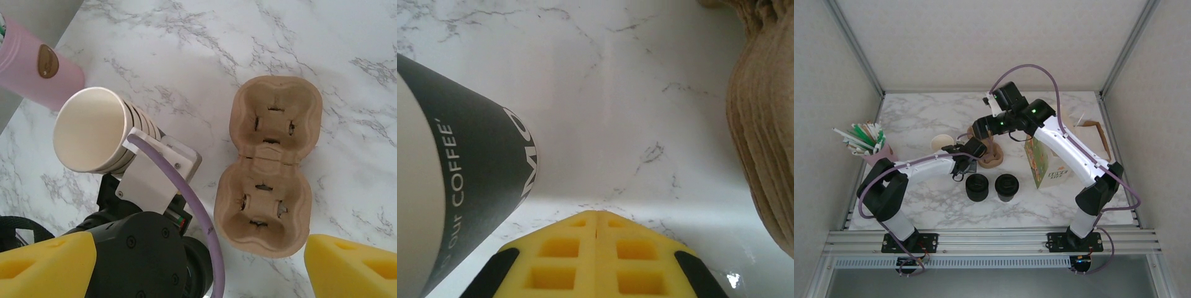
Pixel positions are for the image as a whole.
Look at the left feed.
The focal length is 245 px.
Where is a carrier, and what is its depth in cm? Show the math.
Pixel: (266, 167)
Edges: (257, 255), (276, 75)
Apparent span = √((276 - 257)² + (255 - 75)²) = 181 px
True span ≈ 21.5 cm
Depth = focal length · true span / apparent span = 245 · 21.5 / 181 = 29.1 cm
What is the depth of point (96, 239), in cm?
12.0
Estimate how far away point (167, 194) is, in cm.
22.3
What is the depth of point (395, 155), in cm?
31.2
